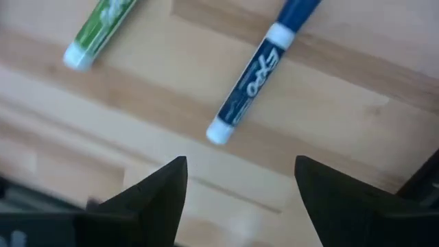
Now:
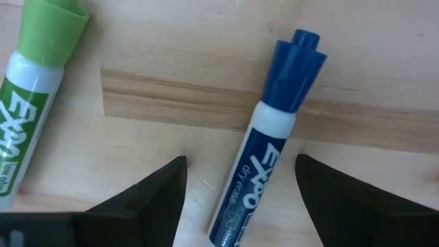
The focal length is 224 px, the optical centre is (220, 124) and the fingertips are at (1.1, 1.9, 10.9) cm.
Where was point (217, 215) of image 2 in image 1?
[228, 97]
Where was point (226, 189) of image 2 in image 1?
[238, 80]
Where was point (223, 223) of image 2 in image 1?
[230, 103]
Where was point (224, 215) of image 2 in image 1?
[232, 97]
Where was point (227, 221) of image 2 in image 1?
[233, 101]
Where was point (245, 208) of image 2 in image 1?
[246, 93]
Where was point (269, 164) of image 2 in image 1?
[270, 63]
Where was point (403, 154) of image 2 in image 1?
[357, 85]
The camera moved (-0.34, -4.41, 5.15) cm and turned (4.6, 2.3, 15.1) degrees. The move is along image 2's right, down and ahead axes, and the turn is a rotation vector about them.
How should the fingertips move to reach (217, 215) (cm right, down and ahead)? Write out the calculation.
Same point in image 1: (228, 97)
Lens distortion: small
With the camera's turn undone = (228, 97) rotated by (-4.6, -2.3, -15.1) degrees = (214, 115)
Shift in y = 115 - 215 = -100 px
Pixels from centre = 115 - 124 = -9 px
Depth = (focal length · move down - pixels from centre · move ahead) / shift = (224 · (-4.41) - (-9) · 5.15) / (-100) = (-987.84 - (-46.35)) / (-100) = -941.49 / (-100) = 9.4 cm
Right of the camera = (x - centre x) · depth / focal length = (217 - 220) · 9.4 / 224 = -0.1 cm
Down from the camera = (y - centre y) · depth / focal length = (215 - 124) · 9.4 / 224 = 3.8 cm
Offset = (right, down, depth) - fingertips = (-0.1, 3.8, 9.4) - (1.1, 1.9, 10.9) = (-1.2, 1.9, -1.5) cm
Between the fingers? maybe
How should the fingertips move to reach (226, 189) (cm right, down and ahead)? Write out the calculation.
Same point in image 1: (238, 80)
Lens distortion: small
With the camera's turn undone = (238, 80) rotated by (-4.6, -2.3, -15.1) degrees = (219, 96)
Shift in y = 96 - 189 = -93 px
Pixels from centre = 96 - 124 = -28 px
Depth = (focal length · move down - pixels from centre · move ahead) / shift = (224 · (-4.41) - (-28) · 5.15) / (-93) = (-987.84 - (-144.2)) / (-93) = -843.64 / (-93) = 9.1 cm
Right of the camera = (x - centre x) · depth / focal length = (226 - 220) · 9.1 / 224 = 0.2 cm
Down from the camera = (y - centre y) · depth / focal length = (189 - 124) · 9.1 / 224 = 2.6 cm
Offset = (right, down, depth) - fingertips = (0.2, 2.6, 9.1) - (1.1, 1.9, 10.9) = (-0.9, 0.7, -1.8) cm
Between the fingers? yes
